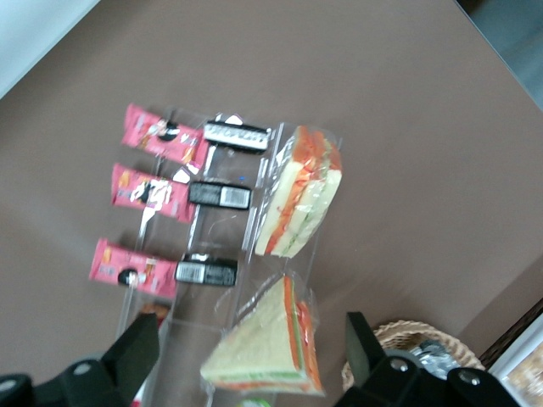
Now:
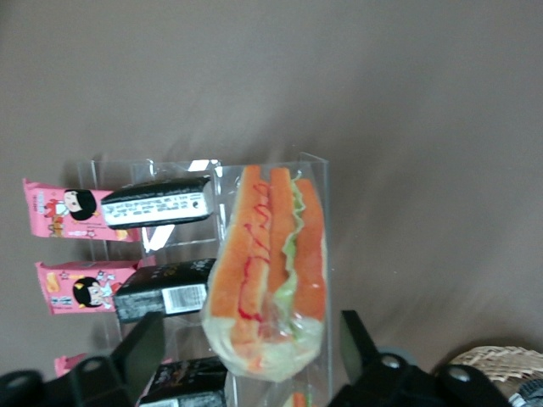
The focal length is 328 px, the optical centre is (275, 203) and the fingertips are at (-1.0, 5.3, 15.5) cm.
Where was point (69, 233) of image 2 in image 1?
[151, 149]
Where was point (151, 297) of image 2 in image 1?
[213, 191]
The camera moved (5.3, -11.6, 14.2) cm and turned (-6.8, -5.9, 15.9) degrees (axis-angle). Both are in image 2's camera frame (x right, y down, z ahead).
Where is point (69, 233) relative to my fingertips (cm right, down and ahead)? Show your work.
In image 1: (151, 149)
Lens distortion: small
Corrected for the turn = (151, 149) rotated by (6.8, 5.9, -15.9) degrees = (171, 143)
Disparity in x = 171 - 69 = 102 px
Pixels from centre = 171 - 275 = -104 px
Depth = (focal length * move right - pixels from centre * move ahead) / disparity = (328 * 5.3 - (-104) * 14.2) / 102 = (1738.4 - (-1476.8)) / 102 = 3215.2 / 102 = 31.5 cm
Right of the camera ≈ -19.9 cm
Down from the camera ≈ 2.9 cm
From the fingertips = (right, down, depth) - fingertips = (-19.9, 2.9, 31.5) - (-1.0, 5.3, 15.5) = (-18.9, -2.4, 16.0) cm
Between the fingers? no
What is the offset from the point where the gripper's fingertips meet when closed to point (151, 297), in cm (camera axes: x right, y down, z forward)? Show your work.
In image 1: (213, 191)
Lens distortion: small
Corrected for the turn = (213, 191) rotated by (6.8, 5.9, -15.9) degrees = (240, 165)
Disparity in y = 165 - 297 = -132 px
Pixels from centre = 165 - 203 = -38 px
Depth = (focal length * move down - pixels from centre * move ahead) / disparity = (328 * (-11.6) - (-38) * 14.2) / (-132) = (-3804.8 - (-539.6)) / (-132) = -3265.2 / (-132) = 24.7 cm
Right of the camera = (x - centre x) * depth / focal length = (151 - 275) * 24.7 / 328 = -9.3 cm
Down from the camera = (y - centre y) * depth / focal length = (297 - 203) * 24.7 / 328 = 7.1 cm
From the fingertips = (right, down, depth) - fingertips = (-9.3, 7.1, 24.7) - (-1.0, 5.3, 15.5) = (-8.3, 1.8, 9.2) cm
Between the fingers? no
